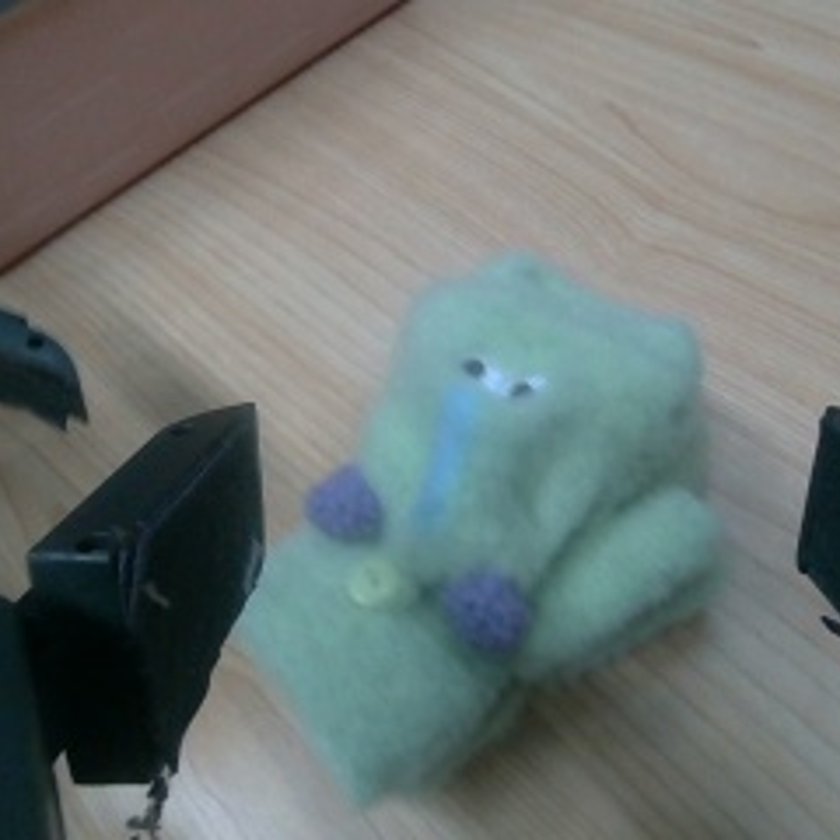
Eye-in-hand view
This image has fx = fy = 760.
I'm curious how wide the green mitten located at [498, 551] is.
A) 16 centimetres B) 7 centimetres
B
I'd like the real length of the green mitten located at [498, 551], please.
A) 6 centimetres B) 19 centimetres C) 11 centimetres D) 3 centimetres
C
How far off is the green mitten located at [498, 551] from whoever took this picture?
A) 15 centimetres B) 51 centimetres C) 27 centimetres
A
